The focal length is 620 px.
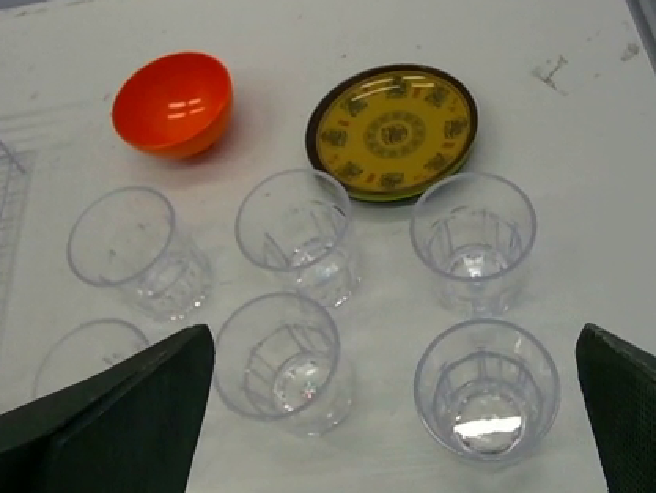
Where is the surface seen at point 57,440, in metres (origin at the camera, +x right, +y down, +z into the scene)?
(-0.037, 0.026, 0.089)

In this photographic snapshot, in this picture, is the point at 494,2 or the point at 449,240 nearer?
the point at 449,240

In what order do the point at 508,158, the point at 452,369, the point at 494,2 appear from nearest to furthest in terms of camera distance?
the point at 452,369 < the point at 508,158 < the point at 494,2

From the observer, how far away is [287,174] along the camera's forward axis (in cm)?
45.0

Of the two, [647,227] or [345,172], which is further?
[345,172]

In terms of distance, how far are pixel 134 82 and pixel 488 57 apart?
334 millimetres

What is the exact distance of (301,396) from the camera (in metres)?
0.466

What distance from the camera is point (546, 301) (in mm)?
455

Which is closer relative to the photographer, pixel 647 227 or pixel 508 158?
pixel 647 227

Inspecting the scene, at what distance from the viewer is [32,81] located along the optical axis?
28.05 inches

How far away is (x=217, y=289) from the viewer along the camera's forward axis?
0.529 m

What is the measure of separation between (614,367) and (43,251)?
1.864 feet

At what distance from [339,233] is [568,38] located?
0.314 meters

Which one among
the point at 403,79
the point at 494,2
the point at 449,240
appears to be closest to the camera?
the point at 449,240

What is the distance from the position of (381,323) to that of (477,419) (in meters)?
0.103

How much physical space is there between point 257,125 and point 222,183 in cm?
7.0

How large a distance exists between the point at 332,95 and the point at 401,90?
6.4 centimetres

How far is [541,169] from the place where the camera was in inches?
20.06

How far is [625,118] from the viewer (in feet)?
1.684

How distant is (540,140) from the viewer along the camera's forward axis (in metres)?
0.523

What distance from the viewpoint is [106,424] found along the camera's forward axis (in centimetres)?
10.1

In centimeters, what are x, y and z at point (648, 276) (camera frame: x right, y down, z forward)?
(24.2, 2.3, 44.4)

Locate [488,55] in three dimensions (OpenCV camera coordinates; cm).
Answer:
(15.5, -18.4, 58.3)
